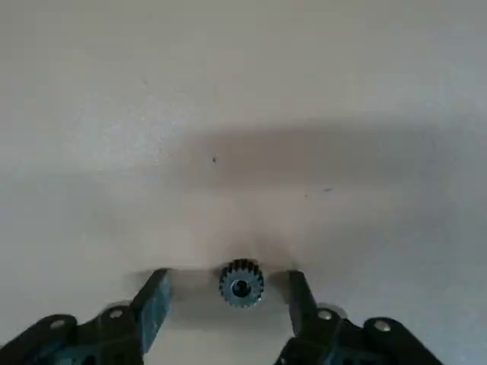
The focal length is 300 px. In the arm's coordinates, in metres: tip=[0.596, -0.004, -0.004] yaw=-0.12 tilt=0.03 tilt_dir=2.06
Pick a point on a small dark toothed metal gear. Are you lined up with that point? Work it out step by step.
Small dark toothed metal gear: at (241, 284)
Going straight down, the gripper lands at: (229, 282)
Offset right in the image ≈ 0.008 m
Offset up in the image ≈ 0.003 m
Image right, in the arm's axes = (cos(yaw), sin(yaw)) = (cos(-0.12), sin(-0.12)) = (0.993, -0.120)
Image up, in the arm's axes = (-sin(yaw), cos(yaw)) = (0.120, 0.993)
Move = offset right × image right + offset up × image up = 0.008 × (0.993, -0.120) + 0.003 × (0.120, 0.993) = (0.008, 0.002) m
Goal = tip + move = (0.596, -0.004) + (0.008, 0.002) = (0.604, -0.002) m
Length of the move = √(0.008² + 0.002²) = 0.008 m
Lined up (within 0.02 m)? 0.008 < 0.02, so yes
